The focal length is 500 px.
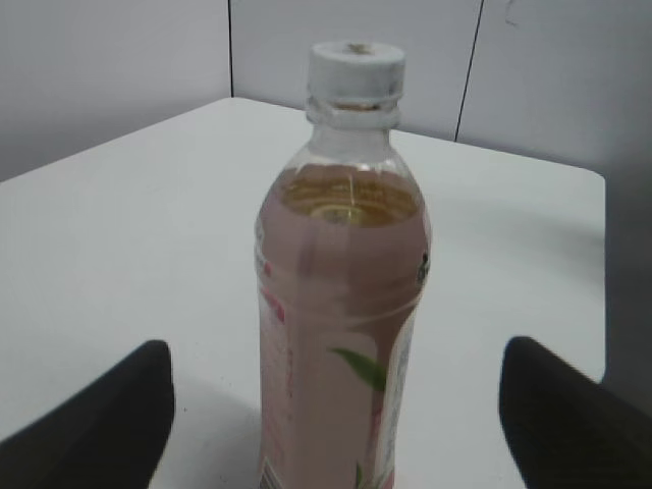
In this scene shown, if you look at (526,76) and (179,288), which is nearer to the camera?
(179,288)

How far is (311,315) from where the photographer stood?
16.3cm

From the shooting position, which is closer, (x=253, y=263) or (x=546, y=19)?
(x=253, y=263)

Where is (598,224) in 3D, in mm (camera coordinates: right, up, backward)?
(277, 3, -514)

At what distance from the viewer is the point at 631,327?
0.701m

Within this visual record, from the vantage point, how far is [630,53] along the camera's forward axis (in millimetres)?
575

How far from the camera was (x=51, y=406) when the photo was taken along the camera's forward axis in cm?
29.0

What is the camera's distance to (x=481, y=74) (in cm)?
65.5

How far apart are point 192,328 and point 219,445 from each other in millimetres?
98

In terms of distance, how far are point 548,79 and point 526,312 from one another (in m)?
0.363

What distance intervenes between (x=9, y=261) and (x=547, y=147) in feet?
2.011

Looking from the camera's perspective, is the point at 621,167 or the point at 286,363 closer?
the point at 286,363

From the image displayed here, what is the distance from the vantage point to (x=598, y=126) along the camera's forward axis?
0.621m

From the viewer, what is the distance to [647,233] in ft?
2.113

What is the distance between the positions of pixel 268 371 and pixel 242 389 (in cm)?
12.9

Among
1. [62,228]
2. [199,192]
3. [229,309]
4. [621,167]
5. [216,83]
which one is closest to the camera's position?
[229,309]

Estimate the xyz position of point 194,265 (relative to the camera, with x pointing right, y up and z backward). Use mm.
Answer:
(-110, -31, -418)

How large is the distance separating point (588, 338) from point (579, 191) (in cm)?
26.9

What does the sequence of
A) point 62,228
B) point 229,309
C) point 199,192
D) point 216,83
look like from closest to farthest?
point 229,309 < point 62,228 < point 199,192 < point 216,83

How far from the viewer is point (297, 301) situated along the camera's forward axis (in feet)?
0.533

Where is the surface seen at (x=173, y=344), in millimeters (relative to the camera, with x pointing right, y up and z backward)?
(-102, -78, -338)

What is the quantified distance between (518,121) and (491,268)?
0.305 meters

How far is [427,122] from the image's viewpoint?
2.353 ft
